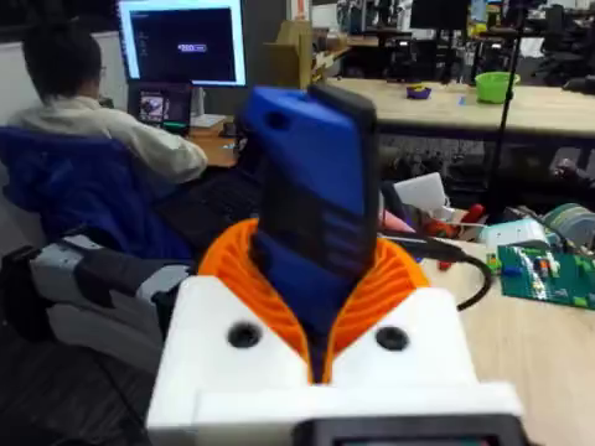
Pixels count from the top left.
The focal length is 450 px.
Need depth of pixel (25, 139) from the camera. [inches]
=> roughly 57.6in
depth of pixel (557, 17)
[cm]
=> roughly 620.4cm
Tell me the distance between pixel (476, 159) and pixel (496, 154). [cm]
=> roughly 106.9cm
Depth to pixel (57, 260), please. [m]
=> roughly 0.469m
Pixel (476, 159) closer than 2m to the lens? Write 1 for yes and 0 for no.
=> 0
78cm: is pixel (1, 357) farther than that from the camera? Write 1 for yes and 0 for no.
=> 1
